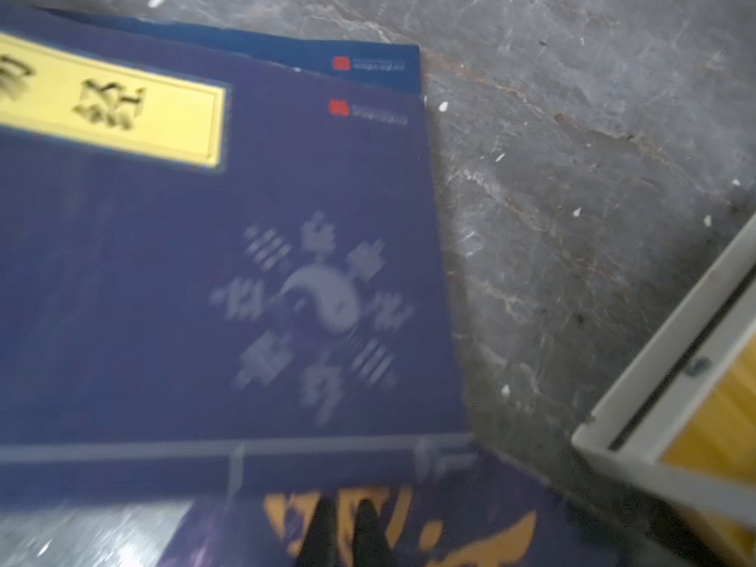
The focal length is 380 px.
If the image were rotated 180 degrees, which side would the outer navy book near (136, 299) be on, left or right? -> right
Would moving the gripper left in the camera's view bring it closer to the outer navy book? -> yes
